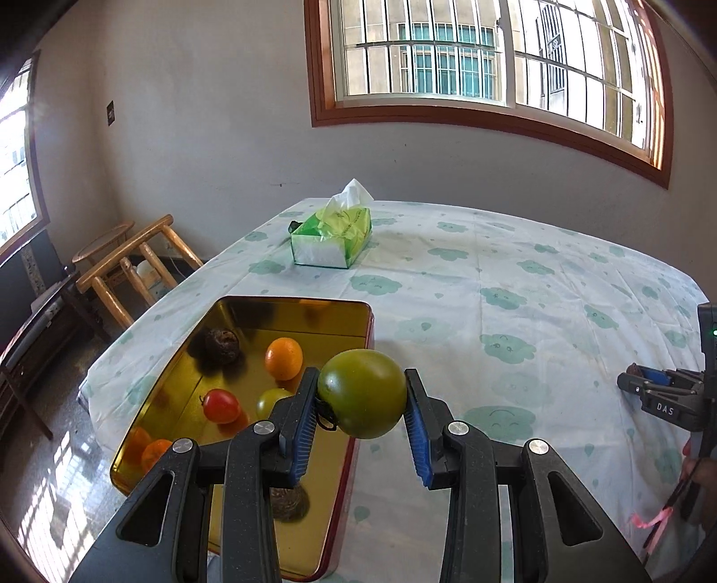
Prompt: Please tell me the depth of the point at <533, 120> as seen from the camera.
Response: 0.646 meters

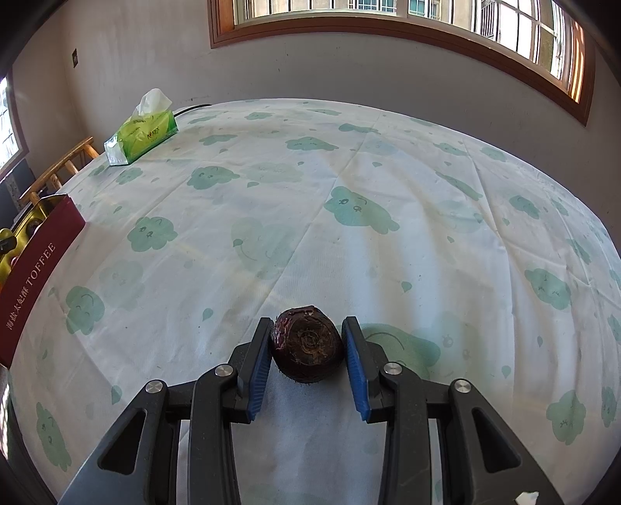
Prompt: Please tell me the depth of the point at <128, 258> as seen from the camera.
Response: 0.164 meters

